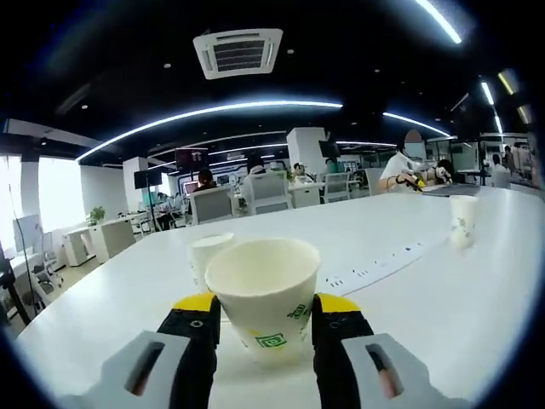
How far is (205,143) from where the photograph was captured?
512.8 cm

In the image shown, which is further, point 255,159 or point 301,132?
point 301,132

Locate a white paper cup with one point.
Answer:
(261, 294)

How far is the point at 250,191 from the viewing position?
210.3cm

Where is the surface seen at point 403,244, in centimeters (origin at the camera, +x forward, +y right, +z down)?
(25.7, 23.6, 5.8)

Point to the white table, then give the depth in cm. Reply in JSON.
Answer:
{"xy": [400, 302], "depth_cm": 13.5}

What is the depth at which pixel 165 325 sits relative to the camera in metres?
0.069

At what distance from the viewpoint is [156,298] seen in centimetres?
20.2

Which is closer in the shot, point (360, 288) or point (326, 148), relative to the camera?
point (360, 288)

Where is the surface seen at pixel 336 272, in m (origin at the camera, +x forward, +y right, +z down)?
(0.230, 0.091, 0.083)

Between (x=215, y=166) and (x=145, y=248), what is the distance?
17.237 ft

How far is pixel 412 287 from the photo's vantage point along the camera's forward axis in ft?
0.486

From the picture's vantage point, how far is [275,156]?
5590 millimetres

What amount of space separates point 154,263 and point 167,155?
6.204 metres

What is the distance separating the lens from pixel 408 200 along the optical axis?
0.606 meters

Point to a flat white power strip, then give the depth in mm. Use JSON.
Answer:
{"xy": [375, 267], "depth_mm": 216}

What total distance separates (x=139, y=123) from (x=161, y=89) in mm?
1300

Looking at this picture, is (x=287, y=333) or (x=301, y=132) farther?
(x=301, y=132)

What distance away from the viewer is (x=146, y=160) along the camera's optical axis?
4843mm

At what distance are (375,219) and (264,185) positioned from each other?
174.4cm
